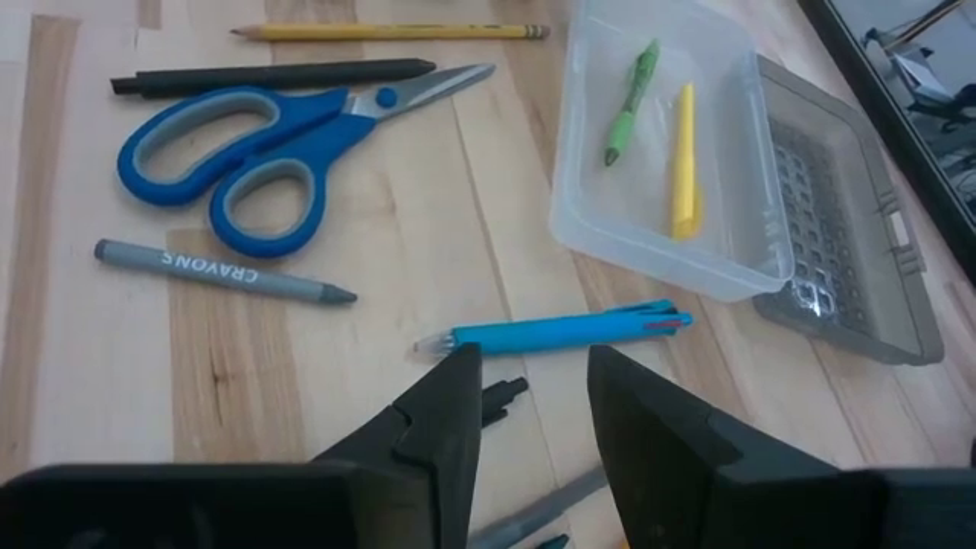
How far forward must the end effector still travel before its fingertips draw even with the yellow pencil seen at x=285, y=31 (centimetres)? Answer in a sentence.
The axial distance from the jaws to the yellow pencil seen at x=285, y=31 is 16.8 cm.

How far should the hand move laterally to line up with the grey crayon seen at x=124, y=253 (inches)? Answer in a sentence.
I need to move sideways to line up with the grey crayon seen at x=124, y=253, and the move is 5.4 in to the left.

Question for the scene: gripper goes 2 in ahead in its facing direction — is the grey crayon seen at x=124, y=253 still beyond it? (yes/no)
Yes

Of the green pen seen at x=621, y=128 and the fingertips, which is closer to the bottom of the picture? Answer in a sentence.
The fingertips are closer to the bottom edge than the green pen seen at x=621, y=128.

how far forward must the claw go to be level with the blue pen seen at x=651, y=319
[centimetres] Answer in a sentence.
The along-axis distance from the fingertips to the blue pen seen at x=651, y=319 works out to 12.6 cm.

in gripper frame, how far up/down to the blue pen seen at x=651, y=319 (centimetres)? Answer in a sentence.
For the arm to point straight at the blue pen seen at x=651, y=319, its up/down shift in gripper coordinates is 5.0 cm down.

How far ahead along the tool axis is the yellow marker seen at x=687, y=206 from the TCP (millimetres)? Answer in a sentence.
The remaining forward travel before the fingers are even with the yellow marker seen at x=687, y=206 is 186 mm.

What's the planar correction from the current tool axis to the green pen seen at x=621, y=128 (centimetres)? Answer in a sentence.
To line the gripper up with the green pen seen at x=621, y=128 in its own frame, it should move 6.7 cm to the right and 3.5 cm up.

